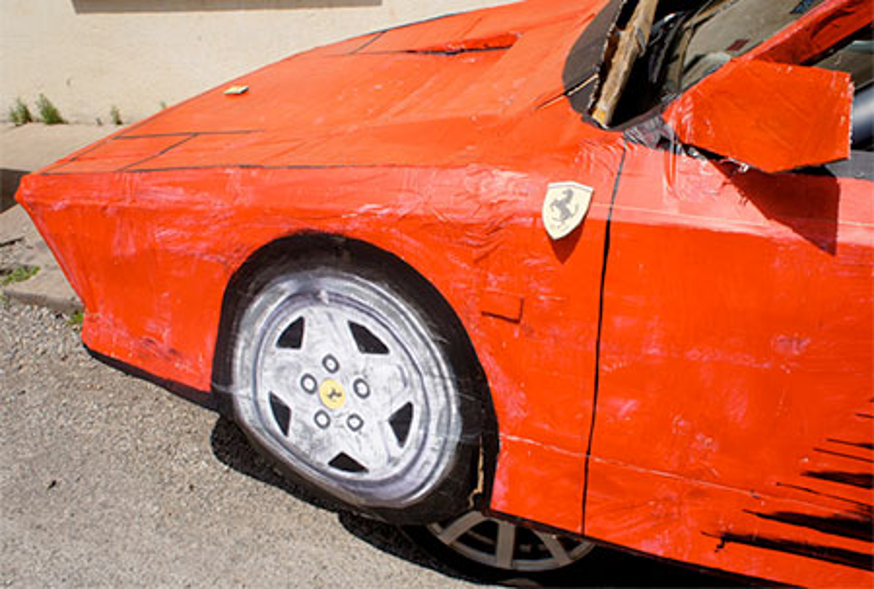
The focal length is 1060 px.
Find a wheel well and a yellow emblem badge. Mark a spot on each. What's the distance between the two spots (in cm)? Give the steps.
Wheel well: pixel (369, 259), depth ≈ 239.5 cm
Yellow emblem badge: pixel (566, 208), depth ≈ 218.1 cm
Gap across the image ≈ 42.9 cm
Depth gap = 239.5 − 218.1 = 21.4 cm
Straight-line distance = √(gap across the image² + depth gap²) = √(42.9² + 21.4²) = 47.9 cm
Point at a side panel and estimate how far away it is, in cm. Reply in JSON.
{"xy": [393, 210], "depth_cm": 233.6}
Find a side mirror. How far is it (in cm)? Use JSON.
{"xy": [768, 115], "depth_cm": 205.8}
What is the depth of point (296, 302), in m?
2.512
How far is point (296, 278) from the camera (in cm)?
249.4
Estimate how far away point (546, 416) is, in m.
2.323
